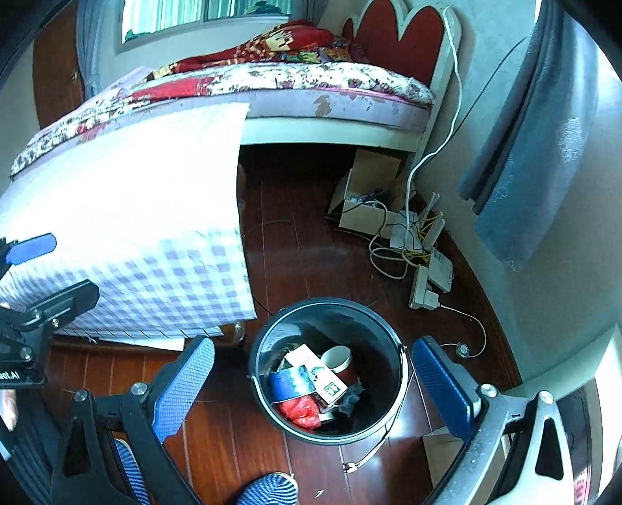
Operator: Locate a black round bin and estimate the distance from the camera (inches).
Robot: (370, 315), 15.2 inches
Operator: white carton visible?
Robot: yep
